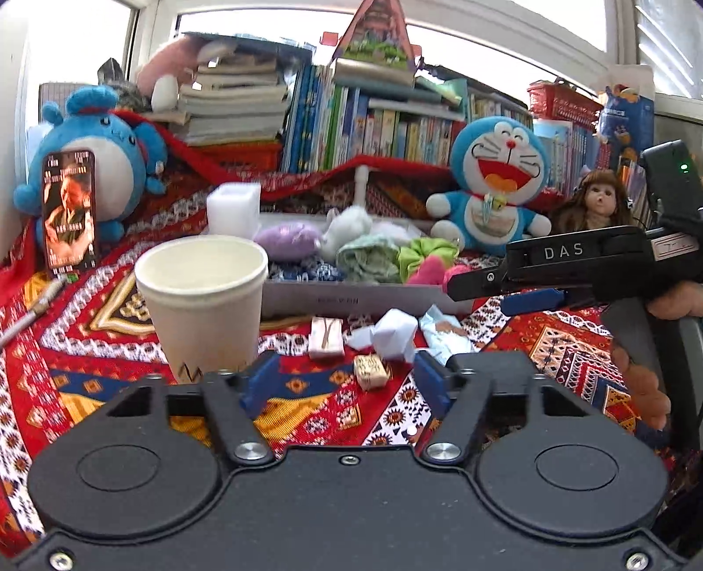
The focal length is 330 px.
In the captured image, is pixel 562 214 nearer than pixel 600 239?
No

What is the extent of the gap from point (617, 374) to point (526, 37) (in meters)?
0.90

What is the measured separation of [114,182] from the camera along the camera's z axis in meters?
0.37

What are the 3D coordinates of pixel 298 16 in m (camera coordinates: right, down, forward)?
(-0.127, -0.646, 0.616)

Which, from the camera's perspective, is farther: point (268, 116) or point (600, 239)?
point (268, 116)

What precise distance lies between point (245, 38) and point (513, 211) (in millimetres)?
524

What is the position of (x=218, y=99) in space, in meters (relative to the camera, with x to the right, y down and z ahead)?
(-0.220, -0.299, 0.462)

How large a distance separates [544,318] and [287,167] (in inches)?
18.93

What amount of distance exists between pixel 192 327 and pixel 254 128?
445 mm

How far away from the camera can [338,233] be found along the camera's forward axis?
354 millimetres

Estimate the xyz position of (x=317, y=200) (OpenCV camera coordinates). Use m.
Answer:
(-0.058, -0.137, 0.579)

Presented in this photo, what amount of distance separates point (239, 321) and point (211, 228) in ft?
0.64

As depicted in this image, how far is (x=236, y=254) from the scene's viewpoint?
0.637 ft

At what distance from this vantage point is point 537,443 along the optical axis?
5.5 cm

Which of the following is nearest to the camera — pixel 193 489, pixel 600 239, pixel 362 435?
pixel 193 489

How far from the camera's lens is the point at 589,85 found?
0.71m

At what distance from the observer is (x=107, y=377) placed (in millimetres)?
184

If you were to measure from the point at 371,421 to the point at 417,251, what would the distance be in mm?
225

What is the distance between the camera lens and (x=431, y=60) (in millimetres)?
692

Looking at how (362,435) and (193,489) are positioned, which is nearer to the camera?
(193,489)

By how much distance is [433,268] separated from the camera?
1.029 feet

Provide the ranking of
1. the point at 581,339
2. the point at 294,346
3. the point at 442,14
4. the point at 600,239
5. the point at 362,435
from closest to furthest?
the point at 600,239 → the point at 362,435 → the point at 294,346 → the point at 581,339 → the point at 442,14

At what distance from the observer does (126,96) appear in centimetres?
44.1
